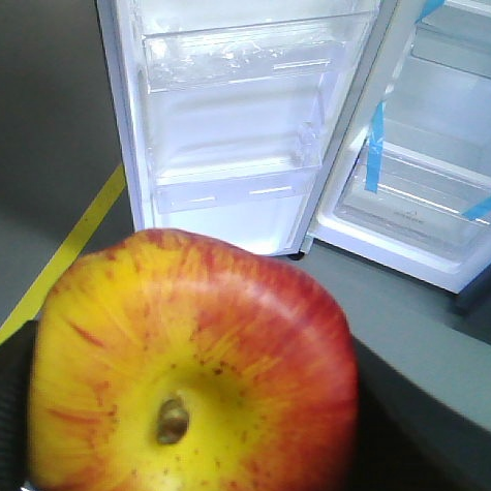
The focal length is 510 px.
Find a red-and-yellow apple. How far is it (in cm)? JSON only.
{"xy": [193, 363], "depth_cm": 9.8}
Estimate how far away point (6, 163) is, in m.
1.471
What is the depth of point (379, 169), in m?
1.064
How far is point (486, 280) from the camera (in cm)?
107.8
